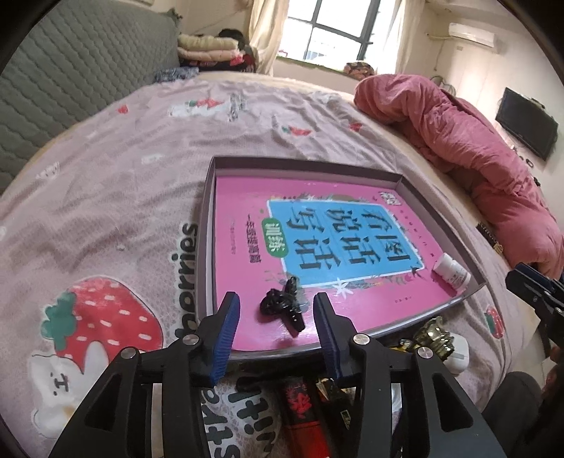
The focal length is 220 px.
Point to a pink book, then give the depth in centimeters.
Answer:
(317,247), 20.6 centimeters

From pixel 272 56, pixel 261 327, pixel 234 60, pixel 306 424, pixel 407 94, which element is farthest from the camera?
pixel 272 56

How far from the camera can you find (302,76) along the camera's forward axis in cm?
220.6

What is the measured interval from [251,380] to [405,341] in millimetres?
115

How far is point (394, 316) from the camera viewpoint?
0.164 m

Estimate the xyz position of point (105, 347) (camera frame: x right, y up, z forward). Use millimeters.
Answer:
(-119, -73, 101)

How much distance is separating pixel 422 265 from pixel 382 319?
0.104 m

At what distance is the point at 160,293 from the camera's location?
5.76 inches

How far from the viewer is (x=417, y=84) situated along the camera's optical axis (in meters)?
0.561

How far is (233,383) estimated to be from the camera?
0.115 meters

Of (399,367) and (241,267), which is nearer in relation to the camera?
(399,367)

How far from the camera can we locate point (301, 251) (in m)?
0.199

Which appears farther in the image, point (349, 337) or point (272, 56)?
point (272, 56)

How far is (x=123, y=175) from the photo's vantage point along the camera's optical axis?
224mm

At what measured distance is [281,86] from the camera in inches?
38.46

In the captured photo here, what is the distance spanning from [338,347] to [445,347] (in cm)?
13.0

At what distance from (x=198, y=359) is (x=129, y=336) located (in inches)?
3.62

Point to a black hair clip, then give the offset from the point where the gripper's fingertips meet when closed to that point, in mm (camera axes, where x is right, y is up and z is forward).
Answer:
(284,307), offset (4, -10, 12)

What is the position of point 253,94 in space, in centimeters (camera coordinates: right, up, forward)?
(-8.2, 47.7, 58.9)
